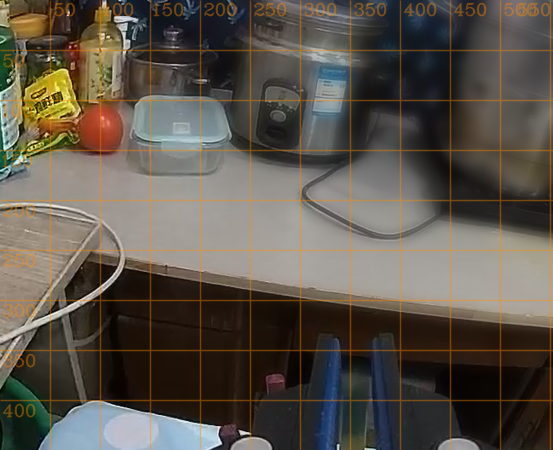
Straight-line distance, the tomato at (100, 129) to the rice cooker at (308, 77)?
Approx. 333 millimetres.
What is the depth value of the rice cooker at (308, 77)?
Approx. 766 millimetres.
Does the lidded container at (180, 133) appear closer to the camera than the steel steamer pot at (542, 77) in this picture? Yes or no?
No.
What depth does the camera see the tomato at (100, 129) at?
Approx. 787 millimetres.
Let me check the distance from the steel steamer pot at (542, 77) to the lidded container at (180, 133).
Approx. 522 millimetres.
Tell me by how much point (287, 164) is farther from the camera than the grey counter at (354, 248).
Approx. 192 millimetres.
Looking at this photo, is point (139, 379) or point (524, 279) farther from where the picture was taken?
Point (139, 379).
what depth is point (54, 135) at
Approx. 784 millimetres.
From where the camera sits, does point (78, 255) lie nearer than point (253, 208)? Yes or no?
Yes.
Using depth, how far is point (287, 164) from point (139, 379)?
Approx. 448 millimetres.
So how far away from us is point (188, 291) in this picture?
Approx. 755 millimetres.
